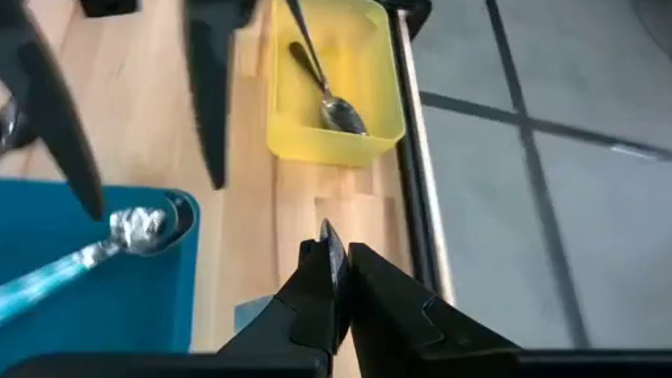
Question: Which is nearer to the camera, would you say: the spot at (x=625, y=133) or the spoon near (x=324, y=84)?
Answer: spoon near (x=324, y=84)

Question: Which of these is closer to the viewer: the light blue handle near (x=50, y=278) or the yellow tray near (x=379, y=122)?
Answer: light blue handle

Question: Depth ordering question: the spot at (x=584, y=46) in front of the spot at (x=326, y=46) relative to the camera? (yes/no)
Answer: no

